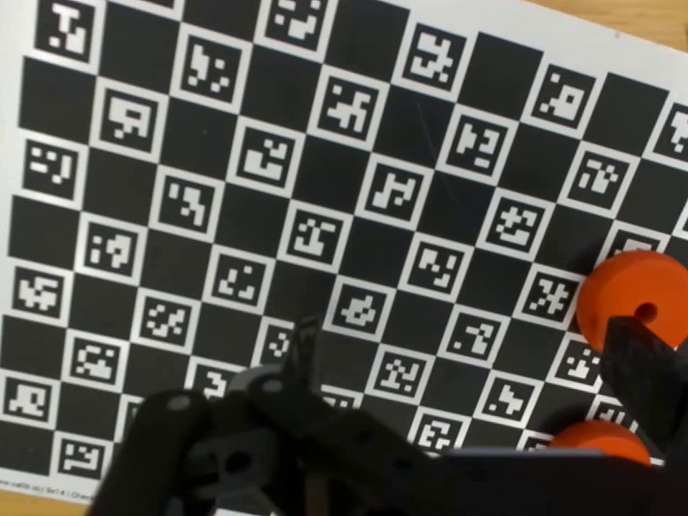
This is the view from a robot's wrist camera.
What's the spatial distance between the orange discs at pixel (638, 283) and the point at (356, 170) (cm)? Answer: 9.4 cm.
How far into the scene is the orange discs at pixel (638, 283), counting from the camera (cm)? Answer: 15.9 cm.
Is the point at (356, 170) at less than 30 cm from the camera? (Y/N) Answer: Y.
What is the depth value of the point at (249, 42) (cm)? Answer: 14.9 cm.
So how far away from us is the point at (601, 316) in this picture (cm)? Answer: 16.2 cm.
